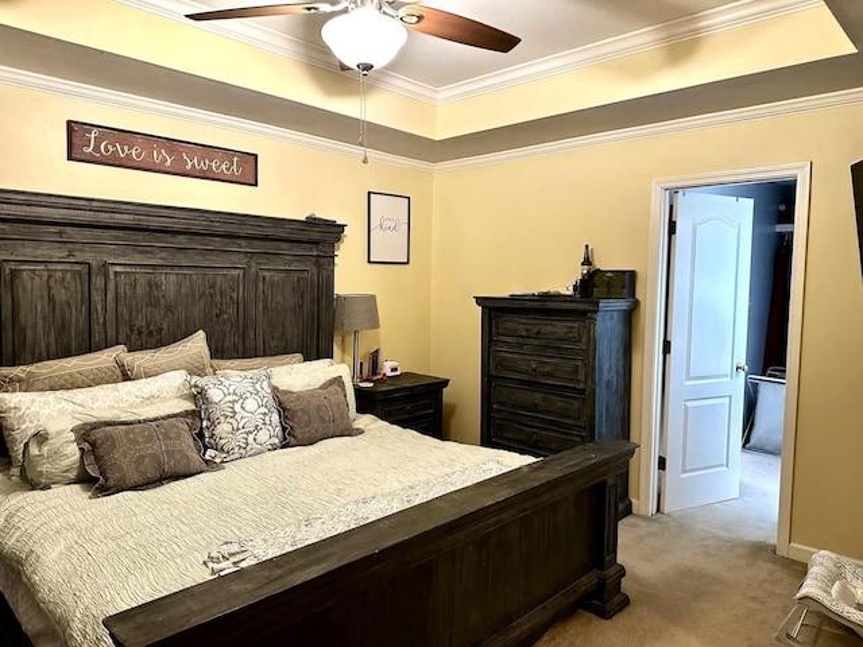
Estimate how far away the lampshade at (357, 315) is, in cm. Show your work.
Edge pixels: (334, 312), (379, 312)
True size ≈ 29.1 cm
Apparent size = 379 - 334 = 45 px
Focal length ≈ 600 px
Distance from the camera = focal length × true size / apparent size = 600 × 29.1 / 45 = 388.0 cm
